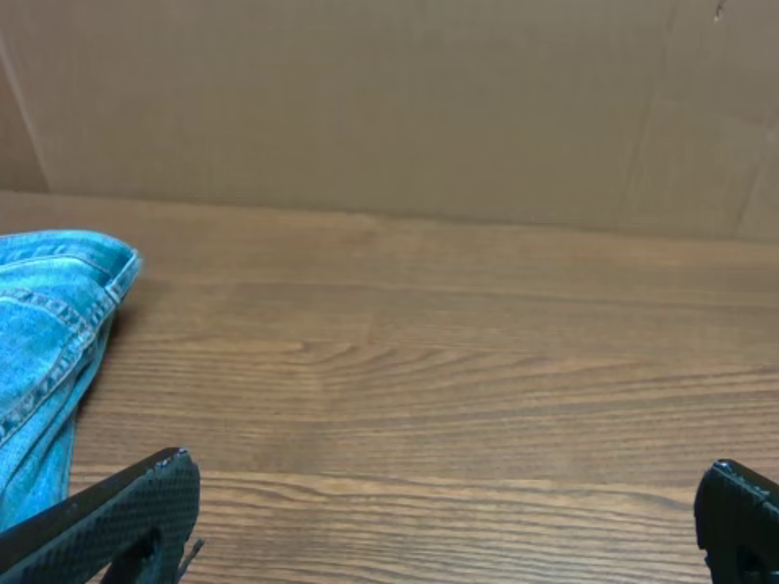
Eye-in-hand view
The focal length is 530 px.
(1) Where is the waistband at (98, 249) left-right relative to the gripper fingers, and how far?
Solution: I'd say 24.0 centimeters to the left.
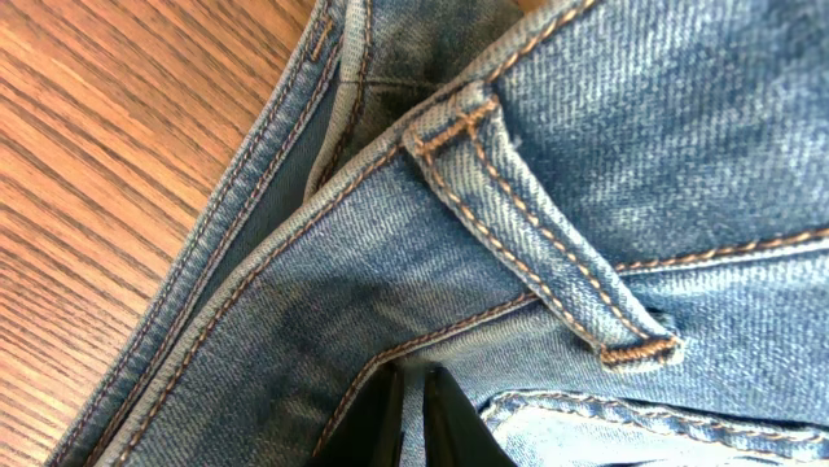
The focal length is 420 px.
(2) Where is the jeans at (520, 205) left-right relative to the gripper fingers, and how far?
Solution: I'd say 1.9 centimeters to the right.
